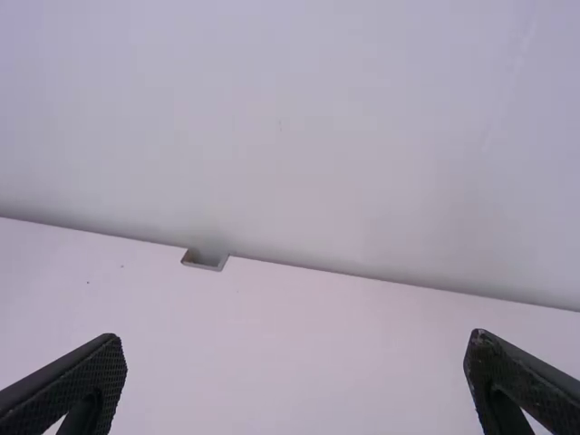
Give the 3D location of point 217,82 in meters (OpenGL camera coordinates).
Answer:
(-0.081, 0.151, -0.386)

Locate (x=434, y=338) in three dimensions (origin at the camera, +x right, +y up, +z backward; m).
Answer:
(0.168, -0.137, -0.415)

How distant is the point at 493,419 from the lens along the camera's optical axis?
8.2cm

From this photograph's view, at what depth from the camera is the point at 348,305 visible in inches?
17.79

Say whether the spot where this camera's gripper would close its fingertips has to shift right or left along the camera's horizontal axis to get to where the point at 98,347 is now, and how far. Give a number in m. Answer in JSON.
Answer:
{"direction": "left", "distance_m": 0.047}

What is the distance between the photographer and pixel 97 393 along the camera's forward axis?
0.273ft

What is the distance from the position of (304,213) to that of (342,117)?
0.461ft

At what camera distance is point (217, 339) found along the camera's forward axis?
1.380 ft

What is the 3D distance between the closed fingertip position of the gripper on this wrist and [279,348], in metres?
0.34

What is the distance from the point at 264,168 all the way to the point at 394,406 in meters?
0.30

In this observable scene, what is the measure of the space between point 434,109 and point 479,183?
0.10m

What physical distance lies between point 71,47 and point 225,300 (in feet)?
1.15

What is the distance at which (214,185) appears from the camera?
0.48 m

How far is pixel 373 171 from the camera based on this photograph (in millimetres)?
405

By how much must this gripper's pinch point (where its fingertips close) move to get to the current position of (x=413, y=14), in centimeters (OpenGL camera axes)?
(10.6, 21.4, -21.1)

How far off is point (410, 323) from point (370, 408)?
0.12 meters

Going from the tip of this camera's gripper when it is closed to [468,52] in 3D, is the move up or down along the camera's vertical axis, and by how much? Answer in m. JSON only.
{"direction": "up", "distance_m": 0.185}

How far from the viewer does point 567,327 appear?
1.378 ft

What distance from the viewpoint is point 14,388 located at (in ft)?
0.21

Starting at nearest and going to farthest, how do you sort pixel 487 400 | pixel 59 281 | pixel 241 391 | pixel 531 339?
pixel 487 400 < pixel 241 391 < pixel 531 339 < pixel 59 281

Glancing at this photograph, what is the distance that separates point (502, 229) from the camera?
411mm

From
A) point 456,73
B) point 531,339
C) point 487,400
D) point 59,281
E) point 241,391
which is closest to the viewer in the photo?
point 487,400

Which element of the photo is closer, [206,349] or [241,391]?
[241,391]

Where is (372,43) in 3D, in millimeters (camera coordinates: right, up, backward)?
(75, 164, -326)

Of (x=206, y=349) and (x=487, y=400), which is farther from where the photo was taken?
(x=206, y=349)

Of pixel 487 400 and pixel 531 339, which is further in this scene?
pixel 531 339

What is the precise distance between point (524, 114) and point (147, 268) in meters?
0.49
